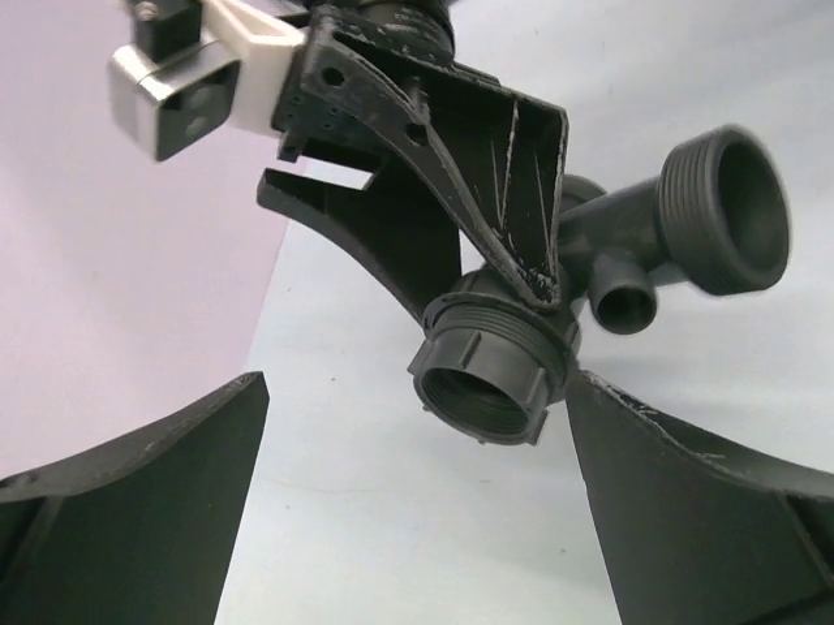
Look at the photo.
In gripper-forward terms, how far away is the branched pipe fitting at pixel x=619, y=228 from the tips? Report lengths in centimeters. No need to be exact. Around 6cm to go.
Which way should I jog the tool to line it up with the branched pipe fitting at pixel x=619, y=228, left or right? Right, as far as I can tell.
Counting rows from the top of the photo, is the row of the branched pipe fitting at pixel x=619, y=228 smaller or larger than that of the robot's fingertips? The row number is smaller for the branched pipe fitting at pixel x=619, y=228.
